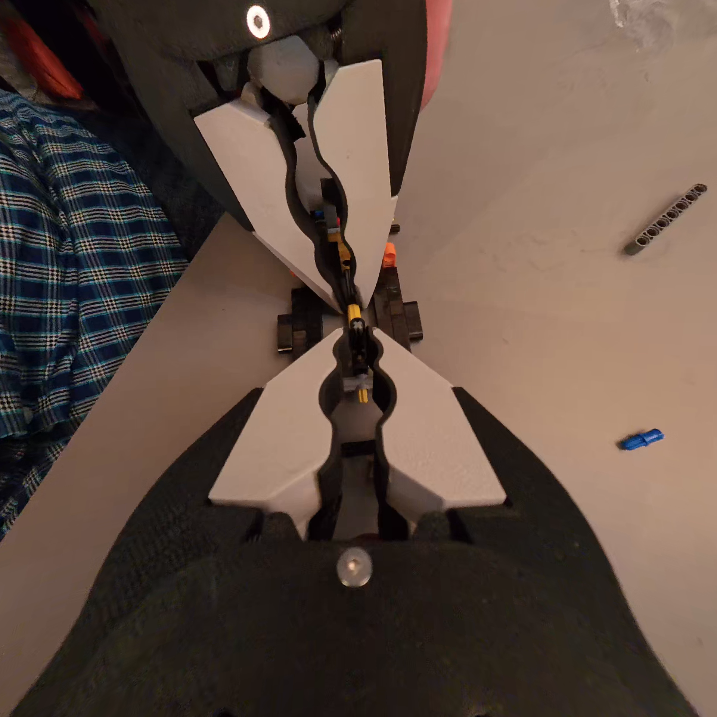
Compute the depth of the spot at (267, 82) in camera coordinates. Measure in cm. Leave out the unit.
10.9
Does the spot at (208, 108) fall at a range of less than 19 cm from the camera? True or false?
True
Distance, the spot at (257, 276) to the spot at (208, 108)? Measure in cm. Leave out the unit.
10.0
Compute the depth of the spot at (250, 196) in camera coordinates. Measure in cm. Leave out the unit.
11.9
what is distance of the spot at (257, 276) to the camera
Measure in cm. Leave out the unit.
19.4
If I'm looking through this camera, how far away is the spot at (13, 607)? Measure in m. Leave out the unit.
0.149
